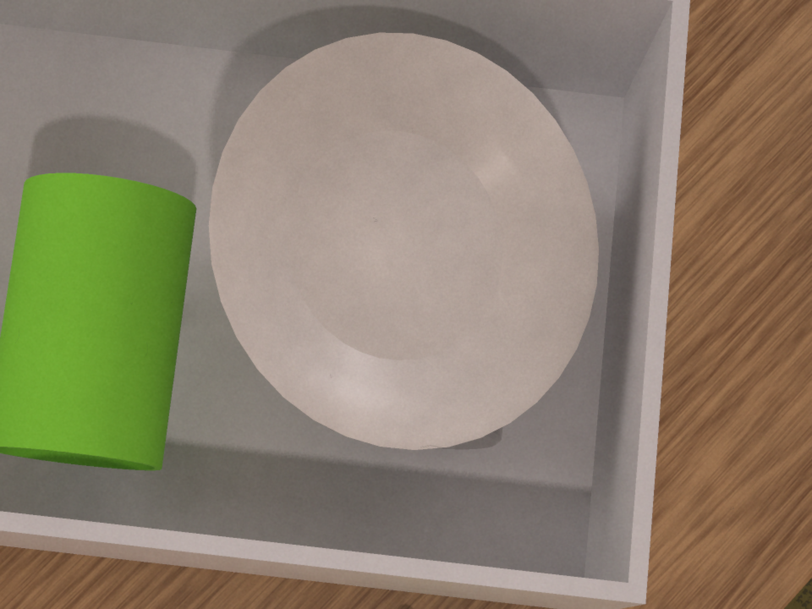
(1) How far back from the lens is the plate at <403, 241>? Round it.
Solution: 0.65 m
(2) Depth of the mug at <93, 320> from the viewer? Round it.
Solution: 0.63 m
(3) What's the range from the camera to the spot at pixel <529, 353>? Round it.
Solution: 0.65 m
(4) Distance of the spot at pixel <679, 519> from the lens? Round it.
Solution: 0.73 m
